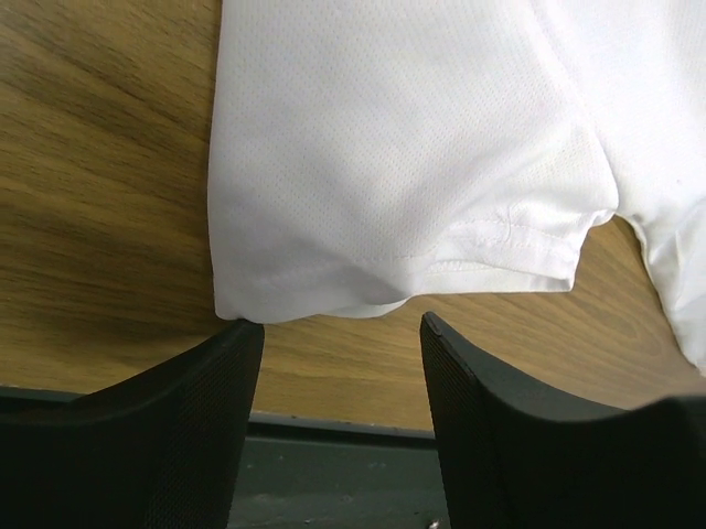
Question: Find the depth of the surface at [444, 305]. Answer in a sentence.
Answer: The surface at [444, 305] sits 19.1 centimetres from the camera.

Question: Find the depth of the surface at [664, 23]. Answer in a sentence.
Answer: The surface at [664, 23] sits 14.8 centimetres from the camera.

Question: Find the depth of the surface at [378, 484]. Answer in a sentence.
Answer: The surface at [378, 484] sits 26.4 centimetres from the camera.

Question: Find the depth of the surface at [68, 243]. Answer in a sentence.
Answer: The surface at [68, 243] sits 10.9 centimetres from the camera.

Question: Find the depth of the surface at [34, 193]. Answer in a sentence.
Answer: The surface at [34, 193] sits 10.0 centimetres from the camera.

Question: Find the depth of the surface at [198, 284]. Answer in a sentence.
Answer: The surface at [198, 284] sits 13.2 centimetres from the camera.

